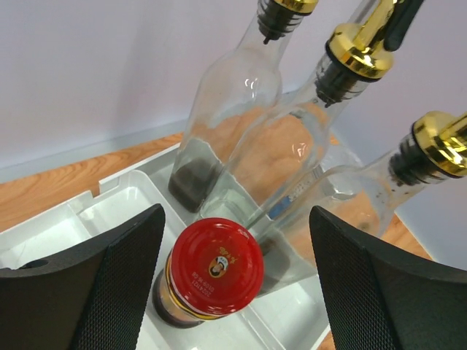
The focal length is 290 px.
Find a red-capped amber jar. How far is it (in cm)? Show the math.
Location: (209, 278)
Edge pixels: (169, 256), (251, 299)
Size in the image = sqrt((251 - 169)^2 + (299 - 256)^2) = 93 px
Physical size ≈ 6.2 cm
Distance = focal length * physical size / size in the image = 290 * 6.2 / 93 = 19.3 cm
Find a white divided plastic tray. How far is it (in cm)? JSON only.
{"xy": [287, 319], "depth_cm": 32.7}
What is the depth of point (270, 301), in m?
0.330
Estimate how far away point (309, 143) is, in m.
0.189
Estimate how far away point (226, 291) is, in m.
0.184
